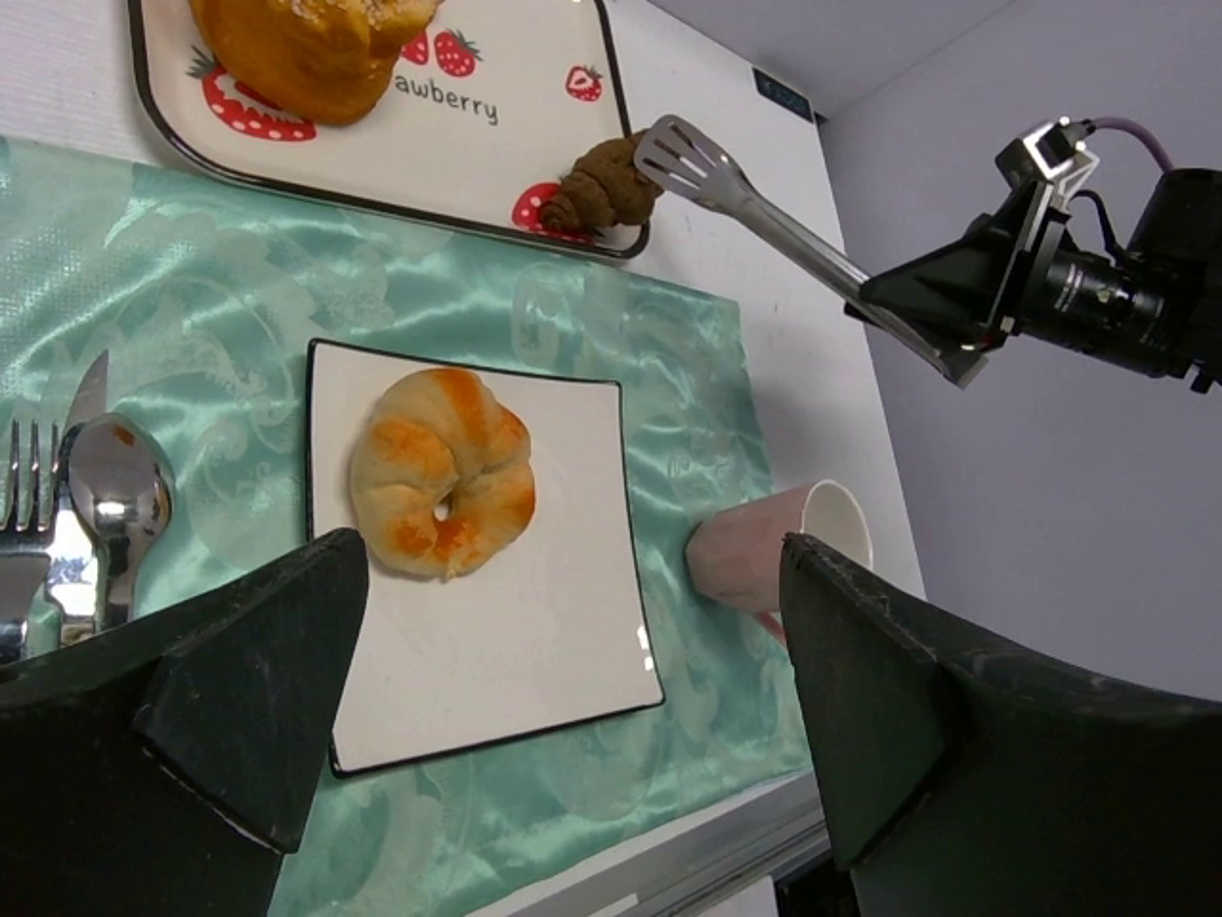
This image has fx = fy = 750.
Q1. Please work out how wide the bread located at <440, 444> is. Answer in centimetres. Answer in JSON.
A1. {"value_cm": 10.1}

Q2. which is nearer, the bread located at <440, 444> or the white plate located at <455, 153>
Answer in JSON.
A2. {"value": "bread"}

